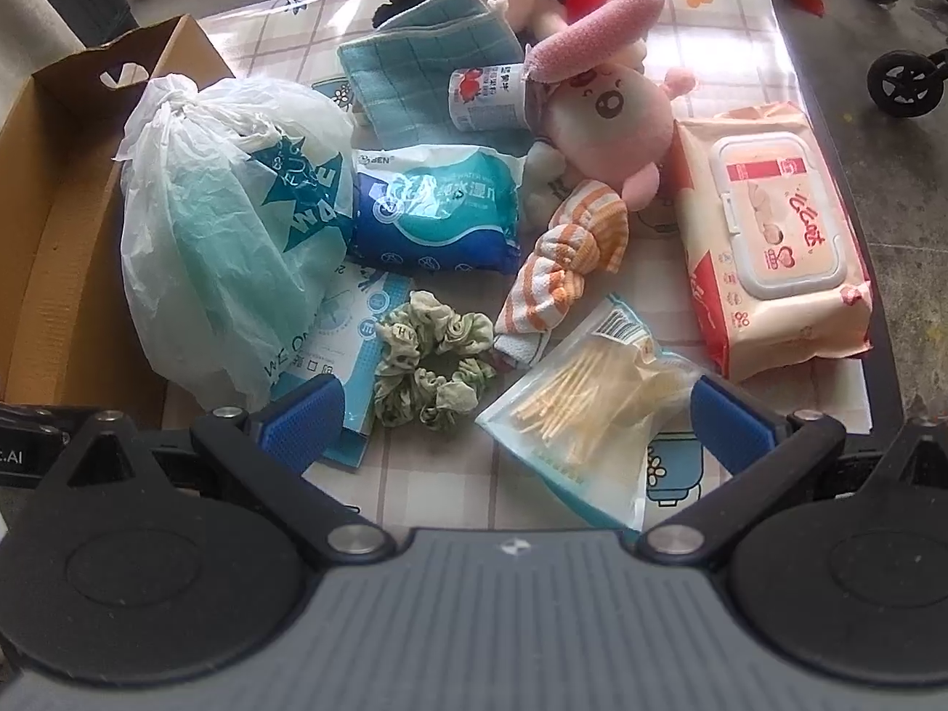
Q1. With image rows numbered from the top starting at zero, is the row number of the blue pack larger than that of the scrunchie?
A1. no

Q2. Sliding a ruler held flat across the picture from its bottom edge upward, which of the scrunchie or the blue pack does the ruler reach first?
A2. the scrunchie

